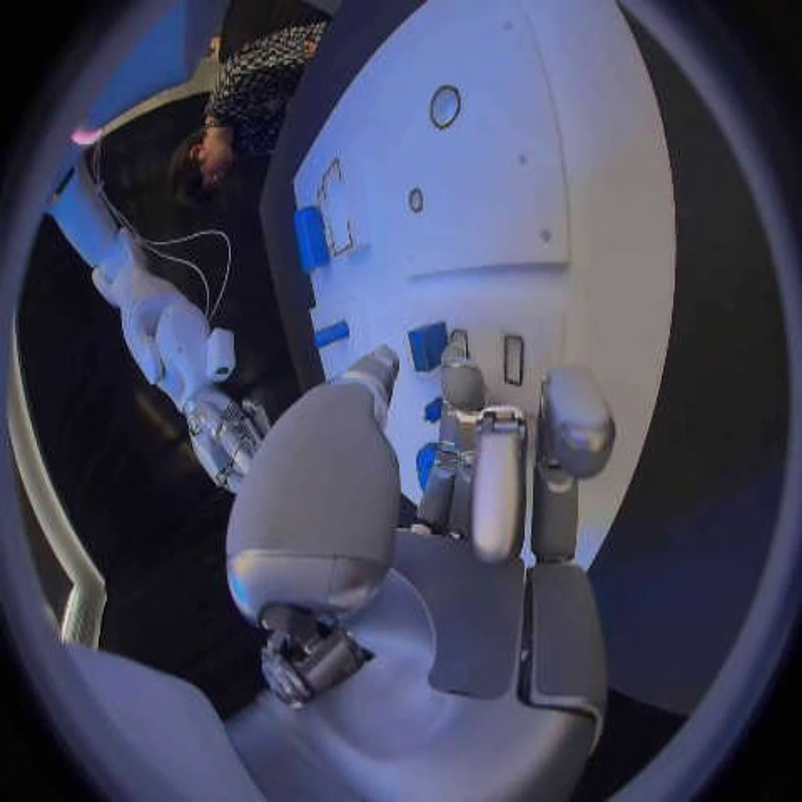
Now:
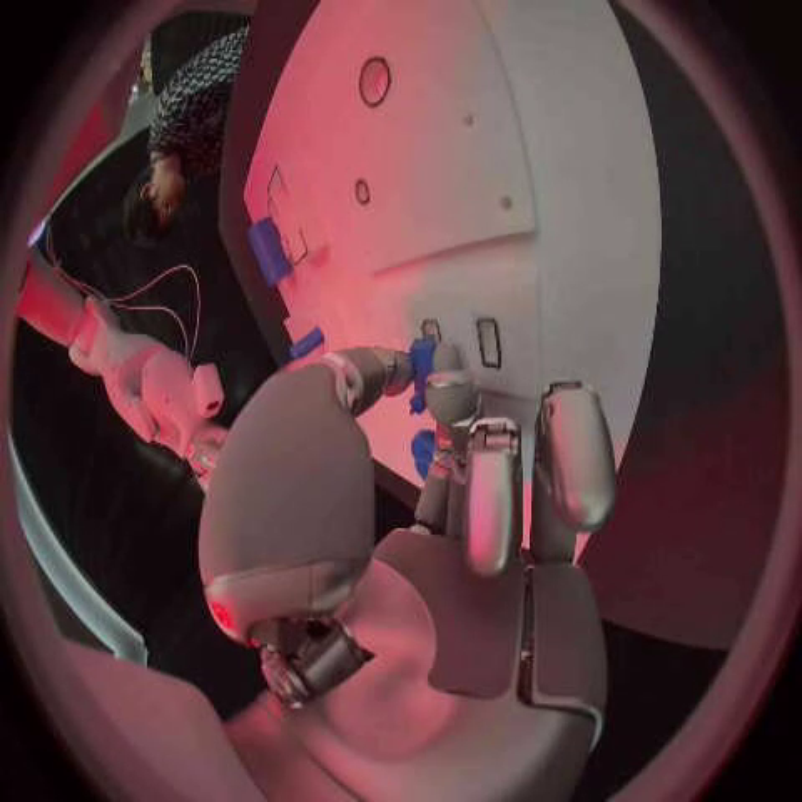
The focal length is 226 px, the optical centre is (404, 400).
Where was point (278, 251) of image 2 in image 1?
[318, 240]
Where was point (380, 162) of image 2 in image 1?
[437, 177]
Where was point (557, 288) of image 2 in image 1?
[580, 317]
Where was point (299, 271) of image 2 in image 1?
[336, 264]
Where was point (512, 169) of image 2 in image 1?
[553, 207]
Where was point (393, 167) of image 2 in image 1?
[449, 184]
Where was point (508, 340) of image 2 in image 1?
[531, 359]
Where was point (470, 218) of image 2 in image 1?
[512, 242]
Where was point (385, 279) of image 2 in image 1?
[422, 285]
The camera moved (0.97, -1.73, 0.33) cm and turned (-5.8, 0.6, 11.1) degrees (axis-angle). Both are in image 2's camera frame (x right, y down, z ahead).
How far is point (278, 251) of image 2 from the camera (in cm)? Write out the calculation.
Same point in image 1: (318, 240)
Lens distortion: too large to triangulate
Depth: about 19.9 cm
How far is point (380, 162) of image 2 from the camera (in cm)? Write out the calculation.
Same point in image 1: (437, 177)
Lens distortion: too large to triangulate
Depth: about 9.3 cm
